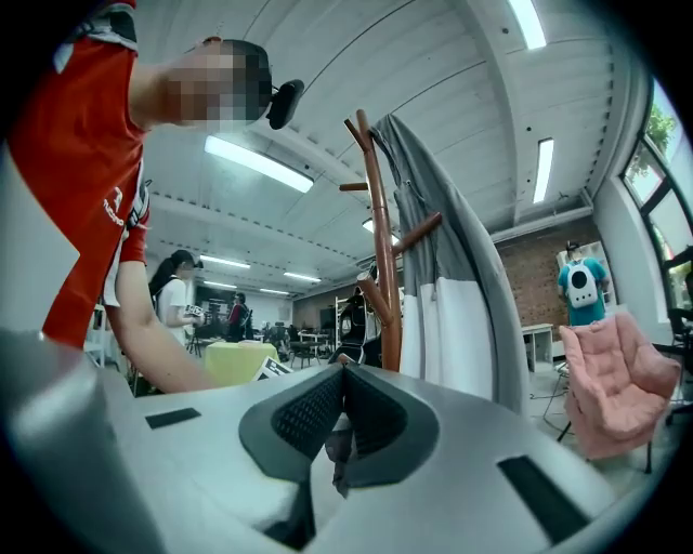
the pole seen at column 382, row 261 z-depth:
250 millimeters
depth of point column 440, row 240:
215 millimeters
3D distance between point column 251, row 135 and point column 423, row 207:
2053 millimeters
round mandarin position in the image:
not in this picture
